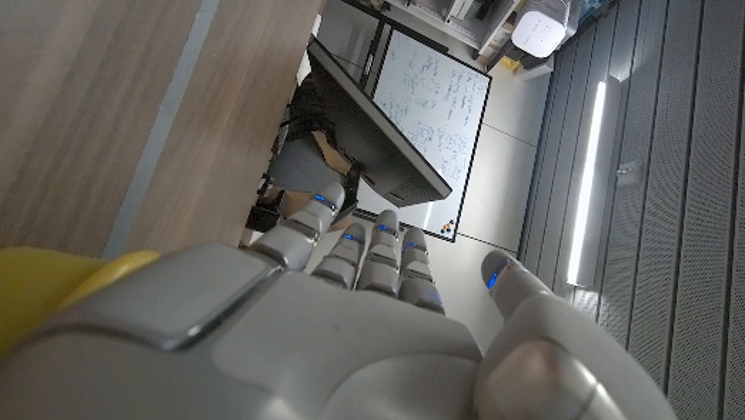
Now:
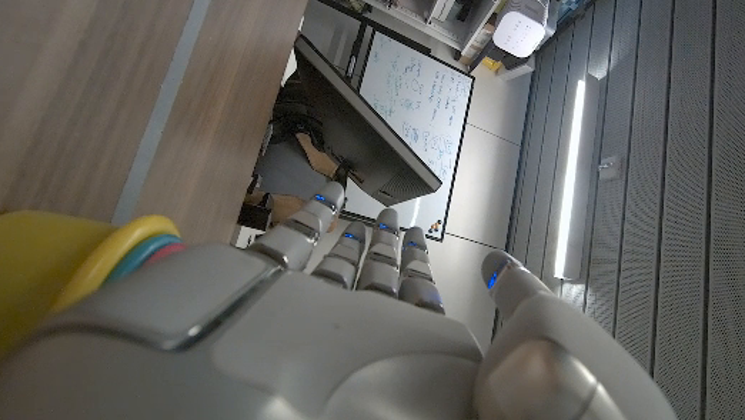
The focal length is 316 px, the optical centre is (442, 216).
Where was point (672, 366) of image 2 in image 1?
[688, 382]
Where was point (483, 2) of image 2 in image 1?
[502, 0]
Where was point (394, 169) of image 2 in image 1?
[404, 172]
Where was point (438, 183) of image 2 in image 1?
[447, 187]
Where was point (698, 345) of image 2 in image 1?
[716, 362]
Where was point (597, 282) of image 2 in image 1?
[611, 290]
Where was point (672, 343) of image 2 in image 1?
[689, 359]
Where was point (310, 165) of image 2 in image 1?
[326, 162]
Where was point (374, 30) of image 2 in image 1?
[392, 29]
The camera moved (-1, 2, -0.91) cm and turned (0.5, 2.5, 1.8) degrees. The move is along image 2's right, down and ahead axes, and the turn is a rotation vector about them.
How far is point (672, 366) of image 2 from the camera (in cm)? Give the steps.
Match in image 1: (688, 382)
Lens distortion: small, but non-square pixels can throw off triangulation
Estimated depth ≈ 130.3 cm
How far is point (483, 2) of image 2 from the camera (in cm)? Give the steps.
Match in image 1: (502, 0)
Lens distortion: small, but non-square pixels can throw off triangulation
Estimated depth ≈ 217.5 cm
